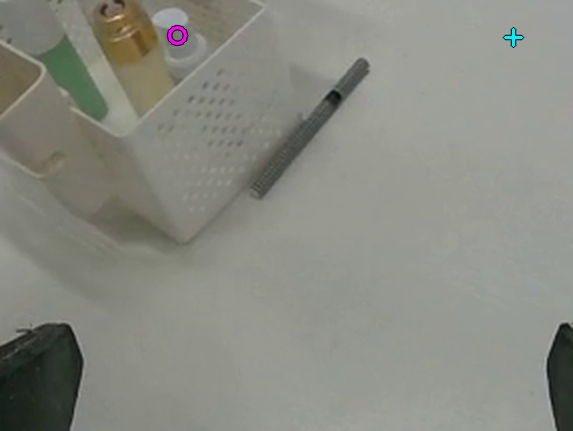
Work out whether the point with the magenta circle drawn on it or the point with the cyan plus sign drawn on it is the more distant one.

The point with the cyan plus sign drawn on it sits farther back.

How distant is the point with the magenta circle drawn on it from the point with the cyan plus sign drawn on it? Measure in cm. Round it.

I'd say 23cm.

